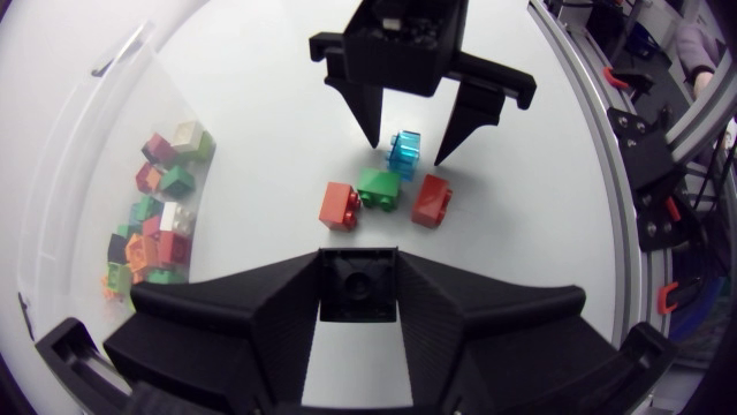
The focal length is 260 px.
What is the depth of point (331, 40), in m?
0.167
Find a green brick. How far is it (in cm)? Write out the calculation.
Position in the image: (377, 188)
Opposite edges: (357, 186), (398, 193)
Apparent size = √((398 − 357)² + (193 − 186)²) = 42 px
Real size ≈ 3.2 cm
Distance = focal length × real size ÷ apparent size = 260 × 3.2 ÷ 42 = 19.8 cm
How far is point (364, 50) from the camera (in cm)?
10.2
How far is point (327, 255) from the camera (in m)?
0.109
